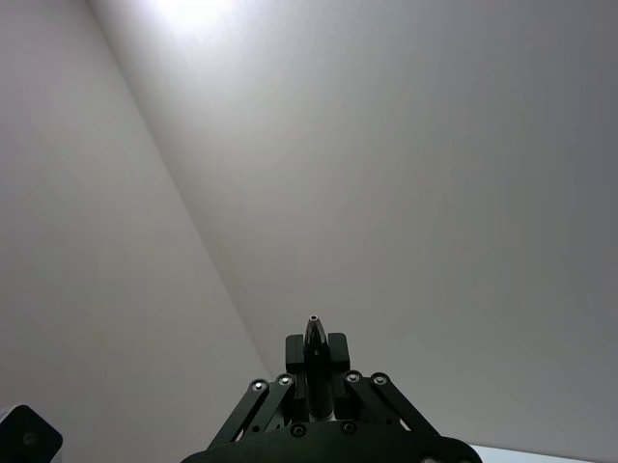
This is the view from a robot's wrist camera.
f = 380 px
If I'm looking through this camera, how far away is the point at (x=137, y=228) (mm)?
746
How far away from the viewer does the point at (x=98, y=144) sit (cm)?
73.1
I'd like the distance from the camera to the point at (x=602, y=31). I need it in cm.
31.4
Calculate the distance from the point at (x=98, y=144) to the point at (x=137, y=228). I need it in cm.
17.7
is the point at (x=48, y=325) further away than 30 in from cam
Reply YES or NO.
NO
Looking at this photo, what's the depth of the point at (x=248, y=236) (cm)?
80.1
